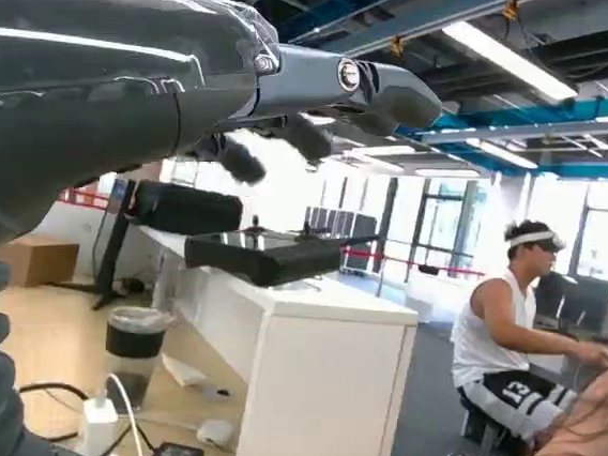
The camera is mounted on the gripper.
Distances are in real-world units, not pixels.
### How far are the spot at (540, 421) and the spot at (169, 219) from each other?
~1.44m.

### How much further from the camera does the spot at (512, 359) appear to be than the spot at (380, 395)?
~1.30m.

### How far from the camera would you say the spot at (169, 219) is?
~1.06m.

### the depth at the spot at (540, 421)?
~1.58m.

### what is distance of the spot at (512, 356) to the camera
~1.82m.

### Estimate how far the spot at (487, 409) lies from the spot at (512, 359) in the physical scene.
~0.24m.

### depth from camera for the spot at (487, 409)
~1.74m.

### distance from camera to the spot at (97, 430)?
~0.47m.

